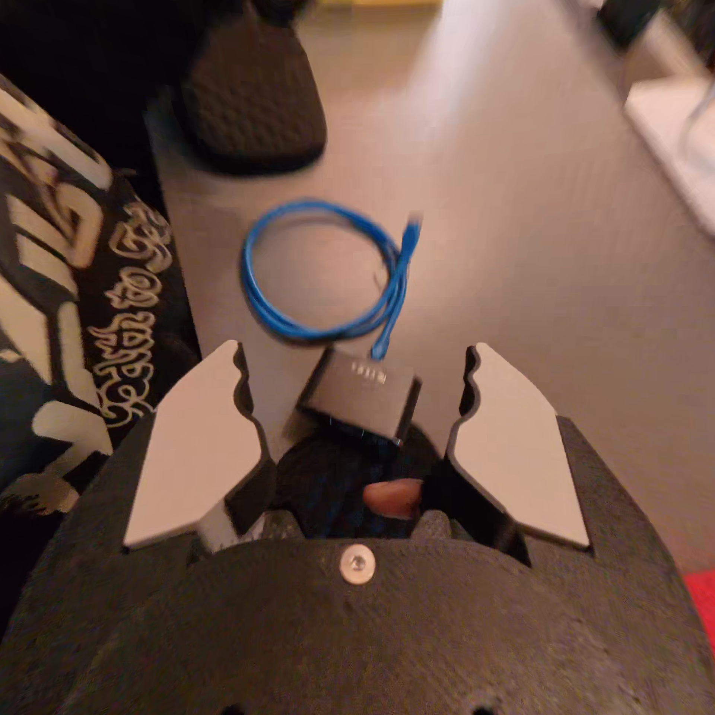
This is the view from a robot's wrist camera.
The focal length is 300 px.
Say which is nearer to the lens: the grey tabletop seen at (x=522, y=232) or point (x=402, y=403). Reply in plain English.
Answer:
The nearer one is point (x=402, y=403).
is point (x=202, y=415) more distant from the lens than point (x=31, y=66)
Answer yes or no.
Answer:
no
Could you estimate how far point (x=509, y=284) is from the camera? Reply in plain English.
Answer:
I'd say 11 inches.
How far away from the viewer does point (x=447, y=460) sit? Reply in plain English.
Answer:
Roughly 3 inches from the viewpoint.
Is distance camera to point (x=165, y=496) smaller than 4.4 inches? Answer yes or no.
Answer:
yes
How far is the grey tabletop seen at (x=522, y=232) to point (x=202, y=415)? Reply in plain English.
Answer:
approx 13 inches
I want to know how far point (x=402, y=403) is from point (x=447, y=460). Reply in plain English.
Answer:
Best guess: 5 inches.
